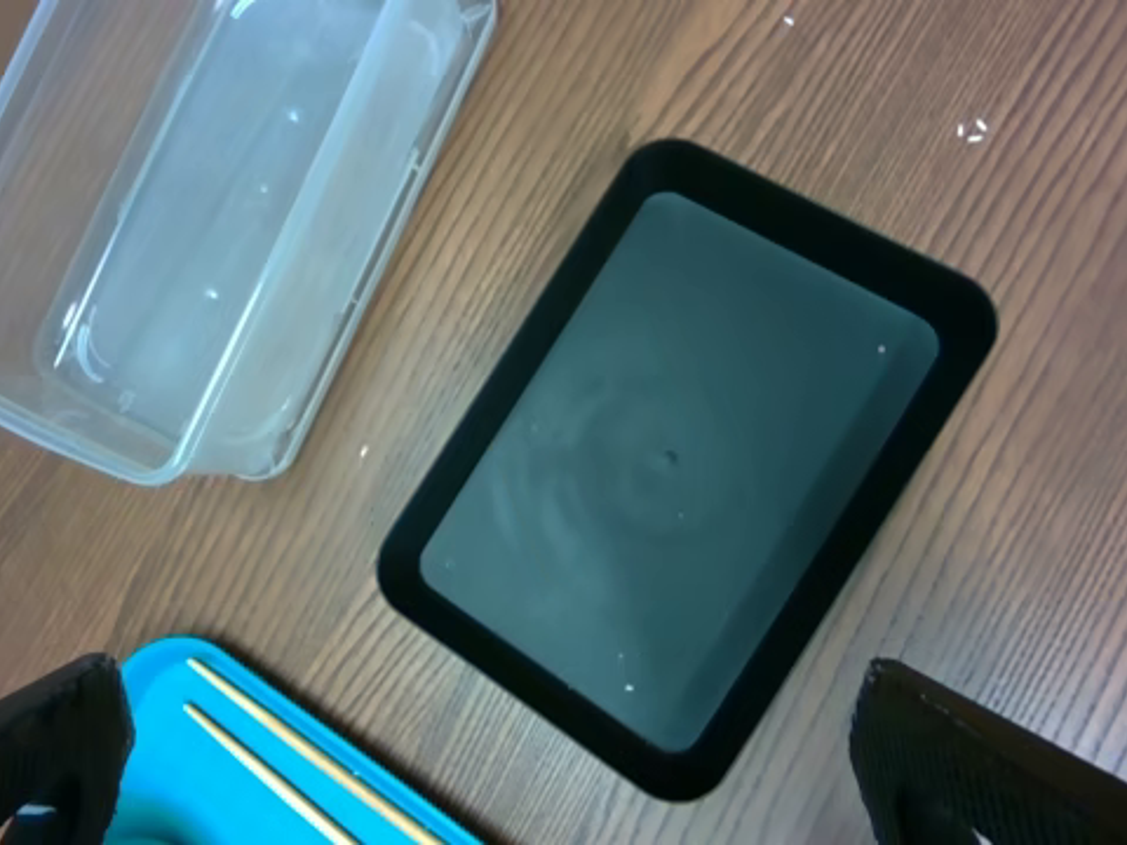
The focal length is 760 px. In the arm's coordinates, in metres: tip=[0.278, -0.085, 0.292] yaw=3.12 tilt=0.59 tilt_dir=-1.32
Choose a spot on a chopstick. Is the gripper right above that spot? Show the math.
Chopstick: at (219, 681)
Spot straight below the gripper: (595, 567)
Error right in the image ≈ -0.205 m
Error up in the image ≈ -0.064 m
Image right, in the arm's axes = (cos(yaw), sin(yaw)) = (cos(3.12), sin(3.12)) = (-1.000, 0.022)
Image up, in the arm's axes = (-sin(yaw), cos(yaw)) = (-0.022, -1.000)
Move = error right · image right + error up · image up = -0.205 · (-1.000, 0.022) + (-0.064) · (-0.022, -1.000) = (0.206, 0.059) m
Target = tip + move = (0.278, -0.085) + (0.206, 0.059) = (0.484, -0.026) m
Length of the move = √(0.206² + 0.059²) = 0.214 m
Lined up (within 0.02 m)? 0.214 ≥ 0.02, so no
